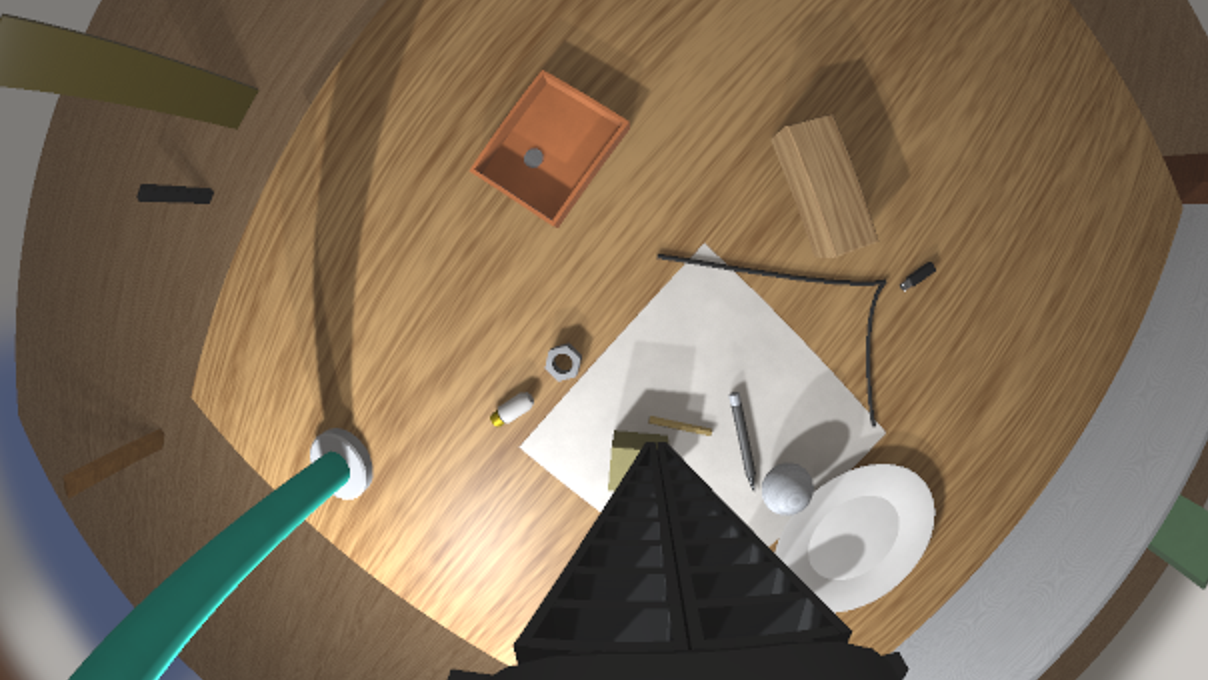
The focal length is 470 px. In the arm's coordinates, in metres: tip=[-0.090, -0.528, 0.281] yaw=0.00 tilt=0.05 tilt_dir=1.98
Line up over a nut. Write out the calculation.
Nut: at (553, 363)
Where the gripper would land: (646, 332)
Gap right in the image ≈ -0.092 m
Gap up in the image ≈ -0.029 m
Image right, in the arm's axes = (cos(yaw), sin(yaw)) = (cos(0.00), sin(0.00)) = (1.000, 0.000)
Image up, in the arm's axes = (-sin(yaw), cos(yaw)) = (0.000, 1.000)
Move = gap right * image right + gap up * image up = -0.092 * (1.000, 0.000) + (-0.029) * (0.000, 1.000) = (-0.092, -0.029) m
Target = tip + move = (-0.090, -0.528) + (-0.092, -0.029) = (-0.182, -0.557) m
Distance to move = sqrt((-0.092)^2 + (-0.029)^2) = 0.096 m
Lined up already (within 0.02 m)? 0.096 >= 0.02, so no
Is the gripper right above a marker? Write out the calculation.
Marker: at (743, 439)
Where the gripper would land: (646, 332)
Gap right in the image ≈ 0.102 m
Gap up in the image ≈ -0.108 m
Image right, in the arm's axes = (cos(yaw), sin(yaw)) = (cos(0.00), sin(0.00)) = (1.000, 0.000)
Image up, in the arm's axes = (-sin(yaw), cos(yaw)) = (0.000, 1.000)
Move = gap right * image right + gap up * image up = 0.102 * (1.000, 0.000) + (-0.108) * (0.000, 1.000) = (0.102, -0.108) m
Target = tip + move = (-0.090, -0.528) + (0.102, -0.108) = (0.012, -0.636) m
Distance to move = sqrt(0.102^2 + (-0.108)^2) = 0.149 m
Lined up (within 0.02 m)? 0.149 >= 0.02, so no
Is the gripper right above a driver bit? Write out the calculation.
Driver bit: at (681, 427)
Where the gripper would land: (646, 332)
Gap right in the image ≈ 0.037 m
Gap up in the image ≈ -0.096 m
Image right, in the arm's axes = (cos(yaw), sin(yaw)) = (cos(0.00), sin(0.00)) = (1.000, 0.000)
Image up, in the arm's axes = (-sin(yaw), cos(yaw)) = (0.000, 1.000)
Move = gap right * image right + gap up * image up = 0.037 * (1.000, 0.000) + (-0.096) * (0.000, 1.000) = (0.037, -0.096) m
Target = tip + move = (-0.090, -0.528) + (0.037, -0.096) = (-0.053, -0.624) m
Distance to move = sqrt(0.037^2 + (-0.096)^2) = 0.103 m
Lined up (within 0.02 m)? 0.103 >= 0.02, so no
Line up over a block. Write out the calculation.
Block: at (825, 187)
Where the gripper would land: (646, 332)
Gap right in the image ≈ 0.158 m
Gap up in the image ≈ 0.146 m
Image right, in the arm's axes = (cos(yaw), sin(yaw)) = (cos(0.00), sin(0.00)) = (1.000, 0.000)
Image up, in the arm's axes = (-sin(yaw), cos(yaw)) = (0.000, 1.000)
Move = gap right * image right + gap up * image up = 0.158 * (1.000, 0.000) + 0.146 * (0.000, 1.000) = (0.158, 0.146) m
Target = tip + move = (-0.090, -0.528) + (0.158, 0.146) = (0.068, -0.382) m
Distance to move = sqrt(0.158^2 + 0.146^2) = 0.215 m
Lined up already (within 0.02 m)? 0.215 >= 0.02, so no
